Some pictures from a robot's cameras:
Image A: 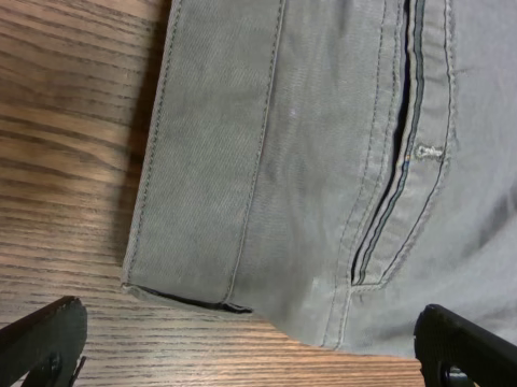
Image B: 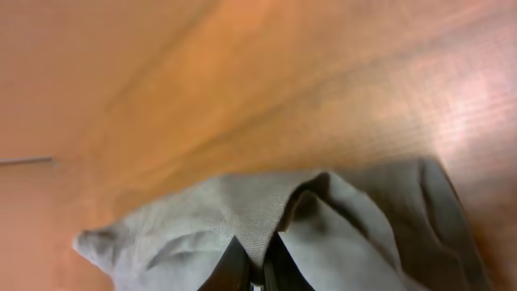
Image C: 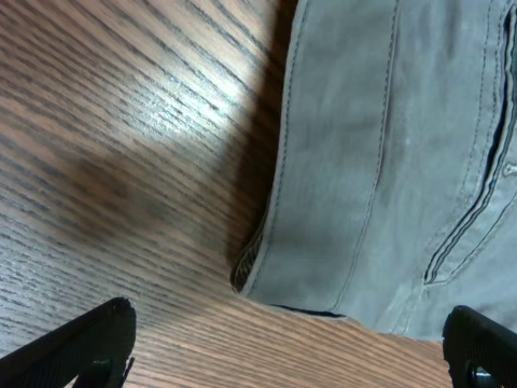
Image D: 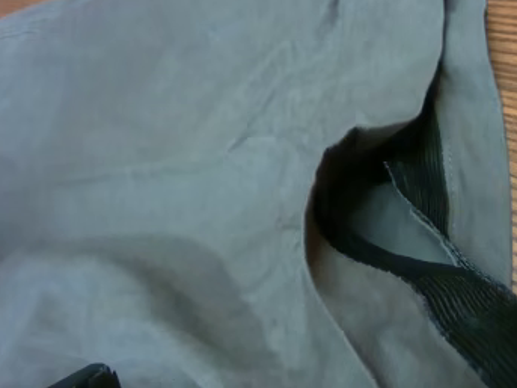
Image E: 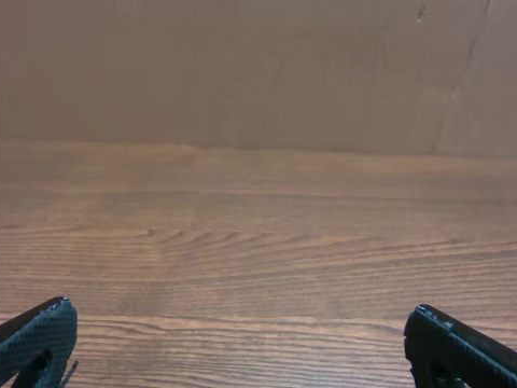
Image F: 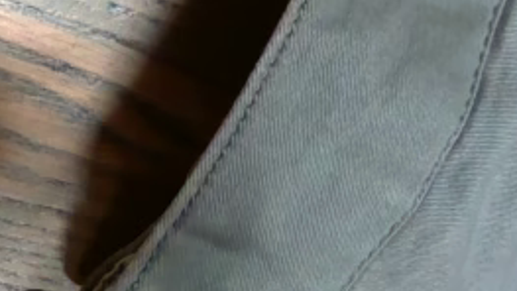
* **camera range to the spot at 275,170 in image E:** 54.5cm
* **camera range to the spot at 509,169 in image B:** 14.3cm
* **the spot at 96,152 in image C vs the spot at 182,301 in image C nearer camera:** the spot at 96,152 in image C
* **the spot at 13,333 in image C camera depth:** 12.4cm
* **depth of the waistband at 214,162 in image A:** 13.2cm
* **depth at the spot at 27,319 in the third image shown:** 12.4cm
